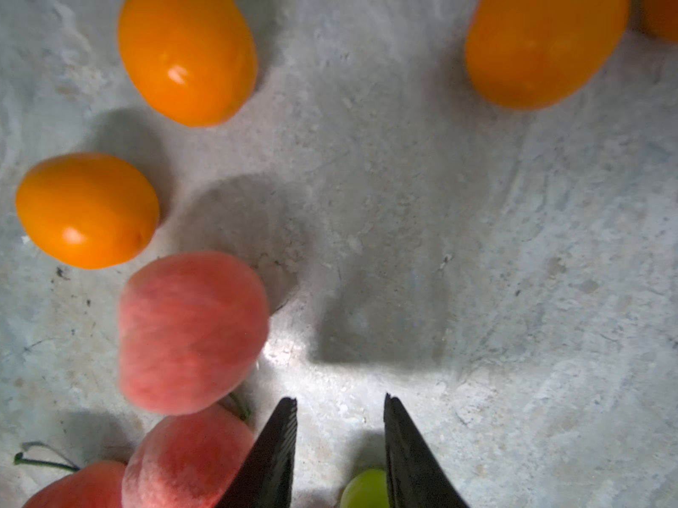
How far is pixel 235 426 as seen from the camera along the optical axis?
10.9cm

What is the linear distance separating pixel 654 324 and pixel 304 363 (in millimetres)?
125

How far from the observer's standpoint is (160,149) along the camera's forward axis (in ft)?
0.320

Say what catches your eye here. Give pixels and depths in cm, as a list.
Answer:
- peach [192,329]: 7.2 cm
- pear [363,488]: 11.0 cm

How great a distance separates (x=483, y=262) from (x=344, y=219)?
4.9 cm

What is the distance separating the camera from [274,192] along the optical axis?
98 mm

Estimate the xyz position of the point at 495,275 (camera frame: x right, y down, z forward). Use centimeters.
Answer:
(5.4, 0.7, 10.0)

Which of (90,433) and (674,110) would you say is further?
(90,433)

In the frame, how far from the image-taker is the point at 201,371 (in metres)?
0.074

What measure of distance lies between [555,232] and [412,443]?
77 millimetres

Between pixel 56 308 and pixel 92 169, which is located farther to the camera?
pixel 56 308

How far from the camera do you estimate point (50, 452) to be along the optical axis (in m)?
0.133

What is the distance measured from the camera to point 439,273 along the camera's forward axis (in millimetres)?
101

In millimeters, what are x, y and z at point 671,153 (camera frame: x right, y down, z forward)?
(102, -29, 87)

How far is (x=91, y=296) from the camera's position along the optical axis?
0.113 metres

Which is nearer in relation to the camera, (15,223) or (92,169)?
(92,169)

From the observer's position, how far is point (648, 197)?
91mm

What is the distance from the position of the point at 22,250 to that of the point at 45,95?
0.056 meters
